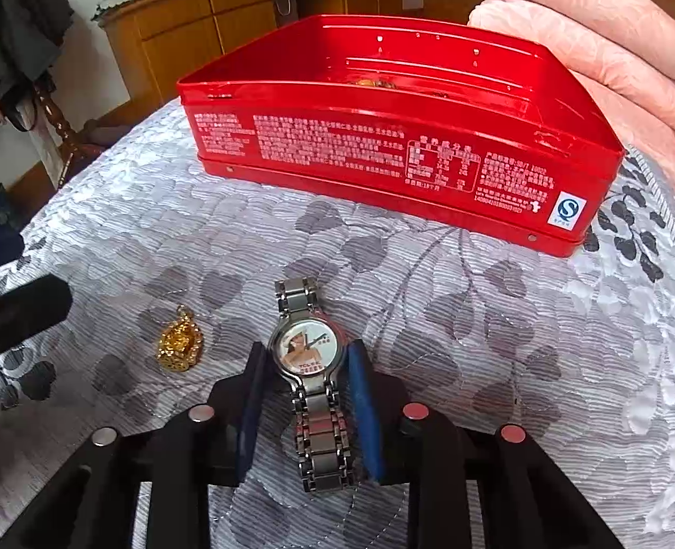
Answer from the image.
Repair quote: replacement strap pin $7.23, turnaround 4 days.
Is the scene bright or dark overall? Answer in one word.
Bright
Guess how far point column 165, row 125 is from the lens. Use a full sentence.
Measured from the camera, point column 165, row 125 is 10.5 inches away.
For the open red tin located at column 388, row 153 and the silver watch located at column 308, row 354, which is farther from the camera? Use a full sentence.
From the camera's viewpoint, the farther of the open red tin located at column 388, row 153 and the silver watch located at column 308, row 354 is the open red tin.
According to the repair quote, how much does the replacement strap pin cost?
The replacement strap pin costs $7.23.
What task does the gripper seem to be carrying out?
Picking up a wristwatch
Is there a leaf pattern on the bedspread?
Yes, the bedspread has a leaf pattern.
